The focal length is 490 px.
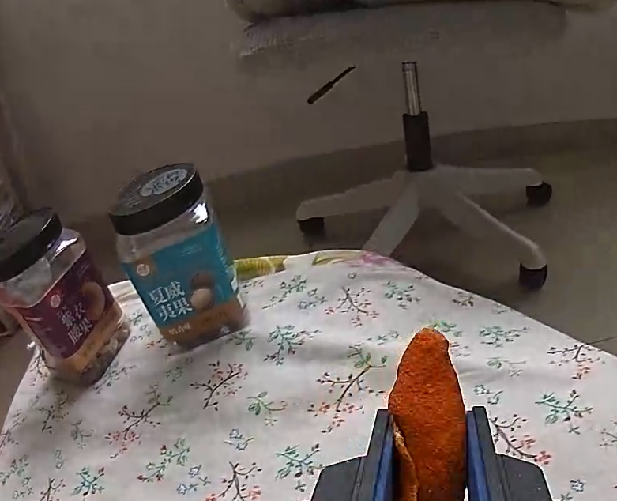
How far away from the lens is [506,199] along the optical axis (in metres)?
1.088

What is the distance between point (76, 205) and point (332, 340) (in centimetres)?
125.4

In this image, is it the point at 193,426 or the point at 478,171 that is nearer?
the point at 193,426

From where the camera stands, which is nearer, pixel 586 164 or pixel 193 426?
pixel 193 426

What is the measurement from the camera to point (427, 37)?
575mm

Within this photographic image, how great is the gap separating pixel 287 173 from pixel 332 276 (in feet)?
2.885

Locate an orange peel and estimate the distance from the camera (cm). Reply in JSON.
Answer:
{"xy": [425, 421], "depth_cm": 10.2}

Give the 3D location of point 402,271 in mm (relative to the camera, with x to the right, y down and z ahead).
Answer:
(101, 22, 520)

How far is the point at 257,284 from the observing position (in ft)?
1.770

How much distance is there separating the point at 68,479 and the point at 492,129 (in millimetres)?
1279

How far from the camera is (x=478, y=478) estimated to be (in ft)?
0.267

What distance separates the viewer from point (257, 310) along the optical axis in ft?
1.647

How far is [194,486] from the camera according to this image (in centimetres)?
34.3

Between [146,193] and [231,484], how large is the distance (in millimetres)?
258

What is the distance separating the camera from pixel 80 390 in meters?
0.466

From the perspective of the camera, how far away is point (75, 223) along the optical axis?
1.421 meters

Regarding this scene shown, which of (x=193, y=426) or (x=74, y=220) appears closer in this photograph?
(x=193, y=426)

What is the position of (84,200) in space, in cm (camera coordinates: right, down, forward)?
(-70.1, -16.6, 139.0)
